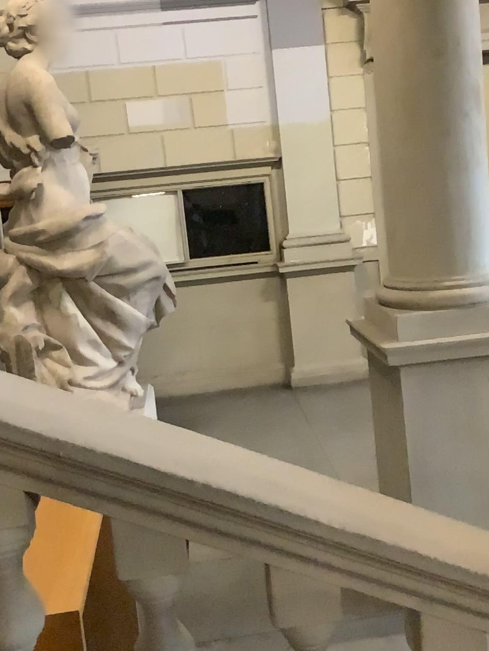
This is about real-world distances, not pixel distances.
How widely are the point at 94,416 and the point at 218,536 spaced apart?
314 millimetres

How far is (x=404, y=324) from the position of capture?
395 cm

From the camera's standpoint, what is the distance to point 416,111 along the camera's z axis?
3928mm

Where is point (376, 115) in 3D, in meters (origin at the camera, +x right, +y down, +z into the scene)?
(0.65, -1.03, 3.96)

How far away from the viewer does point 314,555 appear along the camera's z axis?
1.52 m

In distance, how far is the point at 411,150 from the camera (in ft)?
13.0

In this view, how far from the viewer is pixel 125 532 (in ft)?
4.95

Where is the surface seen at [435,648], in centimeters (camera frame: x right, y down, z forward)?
(37, 63, 164)

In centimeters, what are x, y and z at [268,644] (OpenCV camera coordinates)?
(11, 147, 391)

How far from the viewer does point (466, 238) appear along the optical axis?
4003 millimetres

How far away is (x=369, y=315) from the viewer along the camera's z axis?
4041mm

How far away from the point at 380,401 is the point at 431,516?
2.40 metres

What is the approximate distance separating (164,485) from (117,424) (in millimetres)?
175

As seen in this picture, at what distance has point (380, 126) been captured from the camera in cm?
397

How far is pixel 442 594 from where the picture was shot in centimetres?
155
